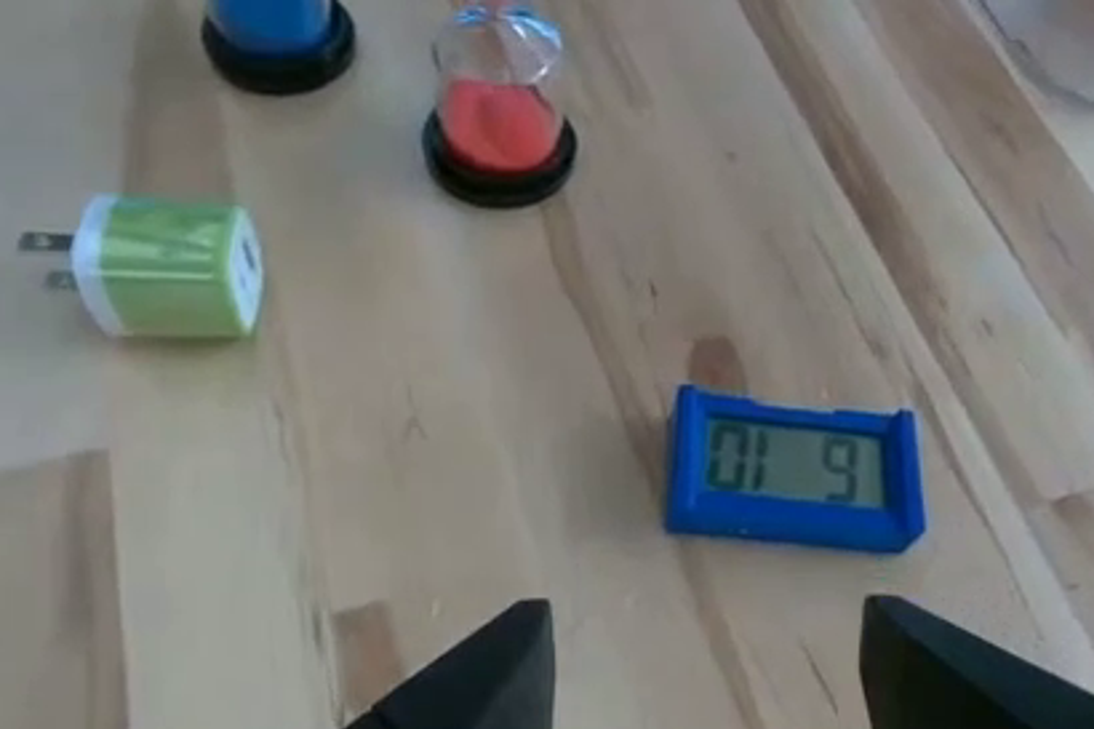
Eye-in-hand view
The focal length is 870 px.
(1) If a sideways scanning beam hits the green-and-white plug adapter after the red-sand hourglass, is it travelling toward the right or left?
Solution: left
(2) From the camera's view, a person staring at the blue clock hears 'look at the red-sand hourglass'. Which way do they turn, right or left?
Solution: left
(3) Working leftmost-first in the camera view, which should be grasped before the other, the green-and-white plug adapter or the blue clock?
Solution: the green-and-white plug adapter
